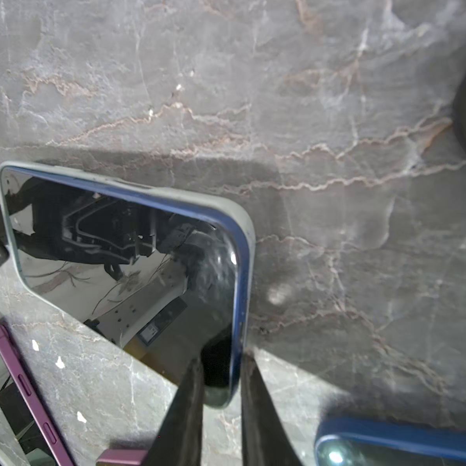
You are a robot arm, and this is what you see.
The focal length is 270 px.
Query: Report the distance the phone at column 119, row 260 lies ahead of the fingertips along the gripper's heading. Give it in centimetres. Answer in JSON.
Result: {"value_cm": 3.1}
Query: Before approaching the phone at column 119, row 260, how far must I move horizontally and vertically to be lined up (centimetres)? Answer in JSON. Use signs: + is right and down.
Result: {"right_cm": -4.1, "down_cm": -2.4}
